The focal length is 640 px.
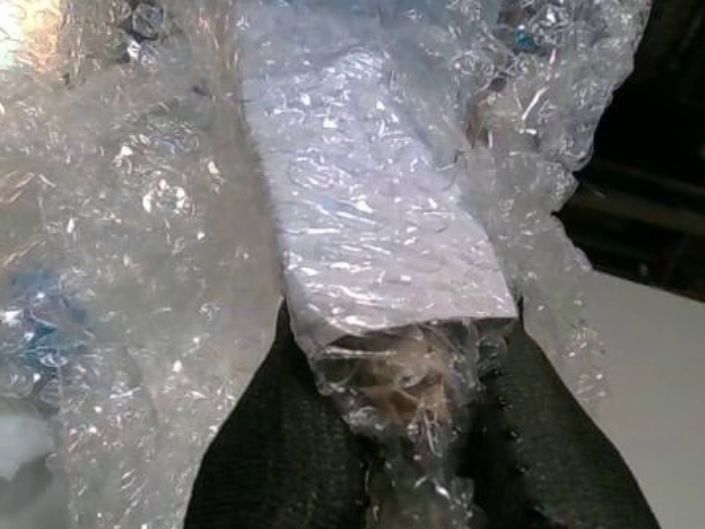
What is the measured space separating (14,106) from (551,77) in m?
0.114

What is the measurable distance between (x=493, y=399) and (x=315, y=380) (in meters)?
0.018

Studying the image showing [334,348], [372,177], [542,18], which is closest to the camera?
[334,348]

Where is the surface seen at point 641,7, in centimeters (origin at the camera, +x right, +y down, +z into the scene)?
(5.7, -5.1, 12.6)

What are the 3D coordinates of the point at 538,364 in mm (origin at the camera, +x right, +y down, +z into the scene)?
(20, 11, 68)

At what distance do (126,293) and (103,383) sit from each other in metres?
0.020

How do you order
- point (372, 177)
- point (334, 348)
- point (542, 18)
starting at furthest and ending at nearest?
point (542, 18) → point (372, 177) → point (334, 348)

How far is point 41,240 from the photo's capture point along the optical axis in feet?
0.458

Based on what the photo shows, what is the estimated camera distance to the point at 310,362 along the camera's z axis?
6.5 cm

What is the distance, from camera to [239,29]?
10.9 cm

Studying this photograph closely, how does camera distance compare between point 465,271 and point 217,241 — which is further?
point 217,241

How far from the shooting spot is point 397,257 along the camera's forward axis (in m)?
0.073

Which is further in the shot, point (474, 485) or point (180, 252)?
point (180, 252)

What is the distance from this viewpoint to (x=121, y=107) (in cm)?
13.6

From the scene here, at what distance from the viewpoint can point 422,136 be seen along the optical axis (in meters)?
0.097

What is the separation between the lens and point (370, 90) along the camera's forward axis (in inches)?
4.00

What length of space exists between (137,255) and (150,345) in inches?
0.74

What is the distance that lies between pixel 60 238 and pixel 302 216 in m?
0.083

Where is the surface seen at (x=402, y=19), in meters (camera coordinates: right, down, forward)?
(0.009, -0.043, 0.113)

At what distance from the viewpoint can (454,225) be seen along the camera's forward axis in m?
0.079

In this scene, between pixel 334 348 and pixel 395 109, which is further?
pixel 395 109

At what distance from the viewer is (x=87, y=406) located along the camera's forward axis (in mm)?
134

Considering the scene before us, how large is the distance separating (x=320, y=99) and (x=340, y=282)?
1.60 inches
